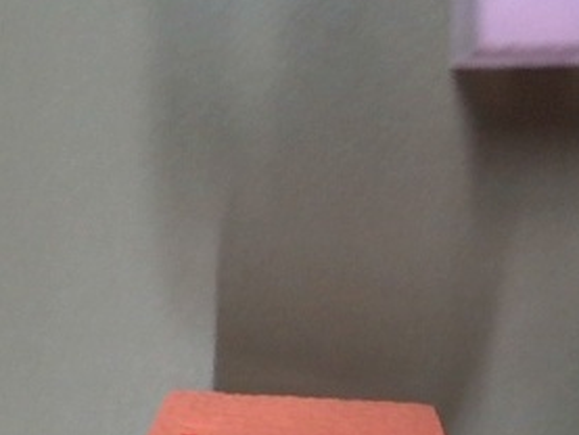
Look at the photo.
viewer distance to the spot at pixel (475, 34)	140 millimeters
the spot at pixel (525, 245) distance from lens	197 millimeters
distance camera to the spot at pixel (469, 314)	202 millimeters
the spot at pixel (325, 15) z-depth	195 millimeters
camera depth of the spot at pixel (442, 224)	199 millimeters
